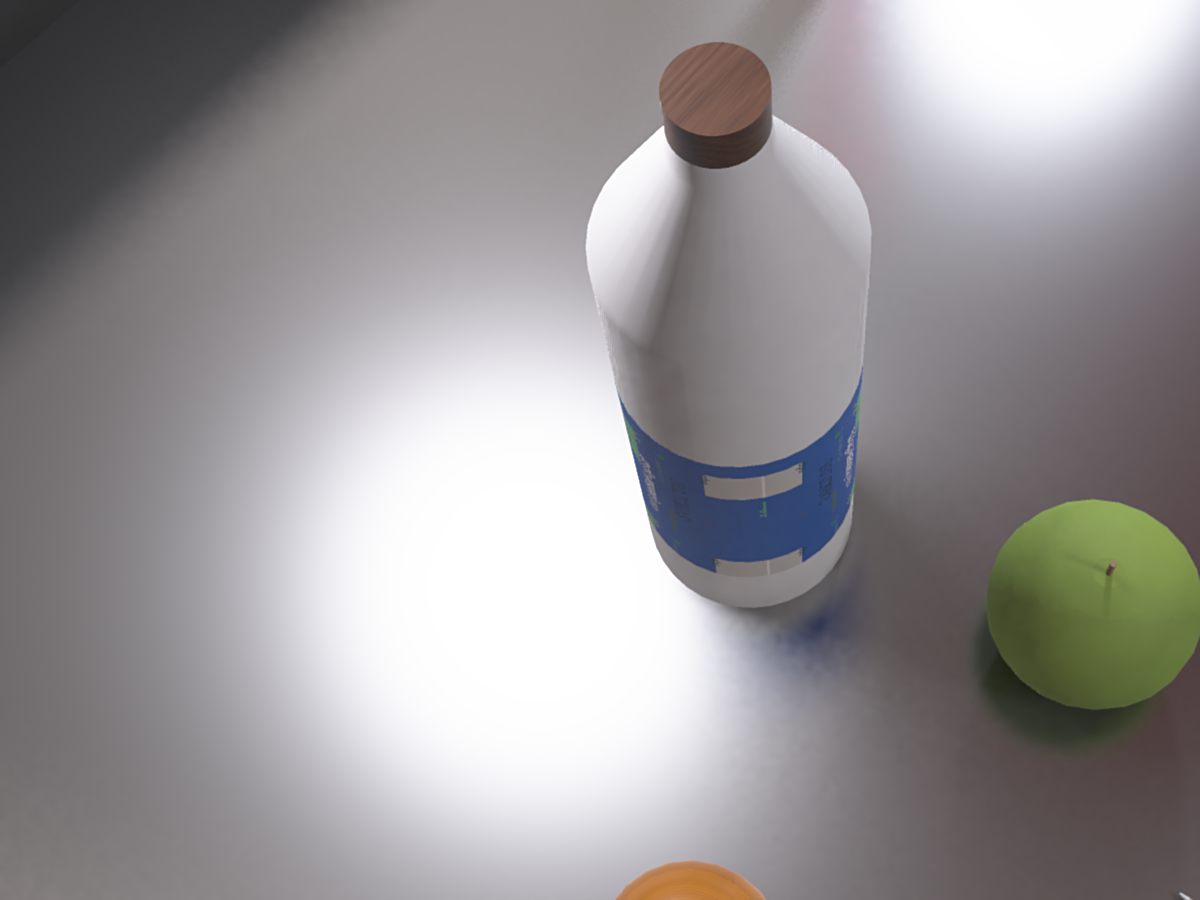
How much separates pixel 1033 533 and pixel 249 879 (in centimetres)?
34.6

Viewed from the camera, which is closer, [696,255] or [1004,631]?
[696,255]

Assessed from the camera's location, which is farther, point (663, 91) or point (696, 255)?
point (696, 255)

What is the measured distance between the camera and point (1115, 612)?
62.0 cm

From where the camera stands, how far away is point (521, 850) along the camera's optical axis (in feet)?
2.240

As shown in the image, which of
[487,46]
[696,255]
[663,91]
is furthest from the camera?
[487,46]

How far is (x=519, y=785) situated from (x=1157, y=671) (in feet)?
0.843

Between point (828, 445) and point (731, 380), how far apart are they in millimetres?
88

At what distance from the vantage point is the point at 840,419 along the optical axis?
1.889ft

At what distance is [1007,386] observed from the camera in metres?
0.740

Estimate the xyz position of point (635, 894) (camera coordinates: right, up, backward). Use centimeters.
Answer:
(1.3, -16.3, -61.7)

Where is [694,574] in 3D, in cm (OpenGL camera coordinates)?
(3.9, -5.2, -69.4)

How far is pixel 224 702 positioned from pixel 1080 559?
36.1 cm

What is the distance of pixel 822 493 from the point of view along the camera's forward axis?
0.621 meters

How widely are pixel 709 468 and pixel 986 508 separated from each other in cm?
19.2

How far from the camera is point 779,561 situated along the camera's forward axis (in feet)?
2.177

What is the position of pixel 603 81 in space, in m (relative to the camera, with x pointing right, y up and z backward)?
(0.002, 0.182, -0.828)

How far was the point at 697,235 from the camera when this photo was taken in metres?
0.474

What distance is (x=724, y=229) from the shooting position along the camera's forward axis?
471 millimetres

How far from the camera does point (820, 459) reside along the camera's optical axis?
590 millimetres

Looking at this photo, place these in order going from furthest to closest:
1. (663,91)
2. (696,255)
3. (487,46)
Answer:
1. (487,46)
2. (696,255)
3. (663,91)

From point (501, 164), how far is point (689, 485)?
0.908 feet

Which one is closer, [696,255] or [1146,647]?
[696,255]
